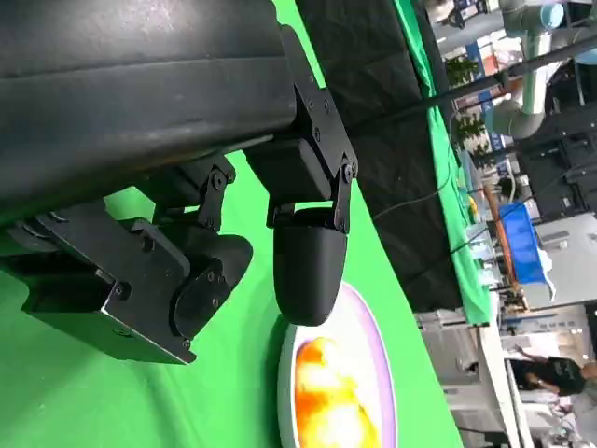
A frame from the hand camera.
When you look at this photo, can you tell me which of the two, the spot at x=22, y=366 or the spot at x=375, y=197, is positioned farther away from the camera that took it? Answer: spot at x=375, y=197
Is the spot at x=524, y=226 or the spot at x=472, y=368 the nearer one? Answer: spot at x=524, y=226
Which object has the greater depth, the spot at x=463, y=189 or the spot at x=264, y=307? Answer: spot at x=463, y=189
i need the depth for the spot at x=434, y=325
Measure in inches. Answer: 44.9
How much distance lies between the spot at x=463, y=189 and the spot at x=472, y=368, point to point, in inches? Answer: 26.1
